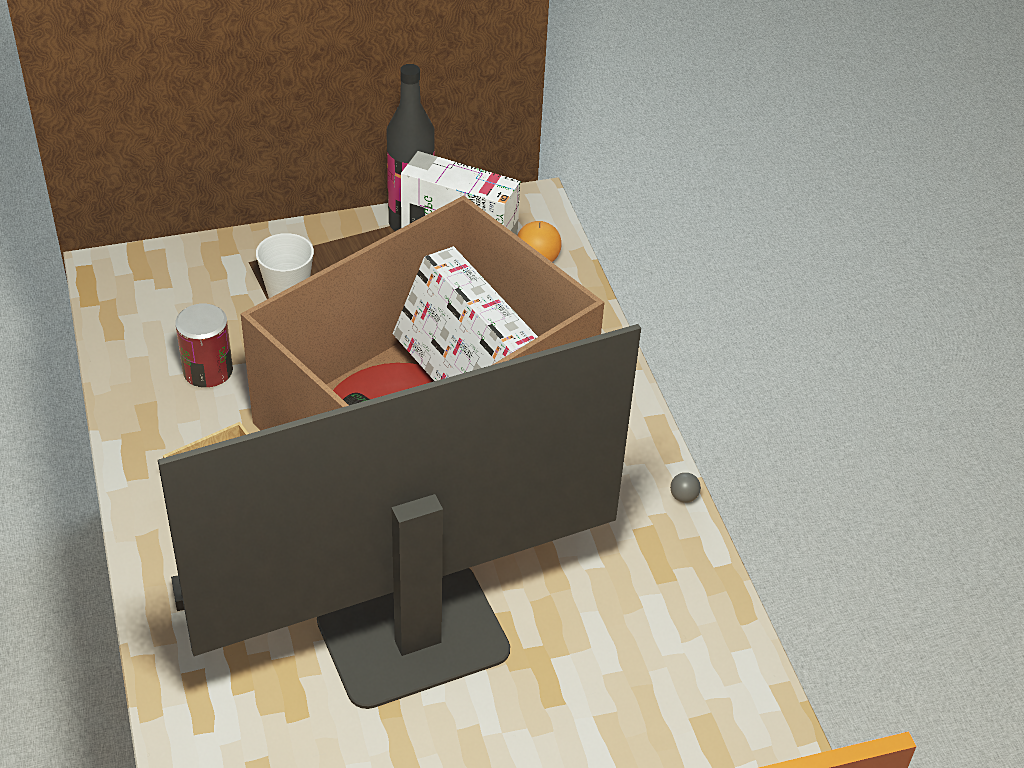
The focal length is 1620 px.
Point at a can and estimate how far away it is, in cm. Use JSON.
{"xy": [204, 345], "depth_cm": 234.5}
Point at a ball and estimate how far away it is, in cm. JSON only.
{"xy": [685, 487], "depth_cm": 226.3}
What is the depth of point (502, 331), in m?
2.253
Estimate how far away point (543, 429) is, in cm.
192.4
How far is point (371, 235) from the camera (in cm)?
266.5
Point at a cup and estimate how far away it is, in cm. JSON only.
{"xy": [284, 261], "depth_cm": 255.3}
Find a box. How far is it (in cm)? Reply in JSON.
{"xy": [457, 319], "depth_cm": 229.4}
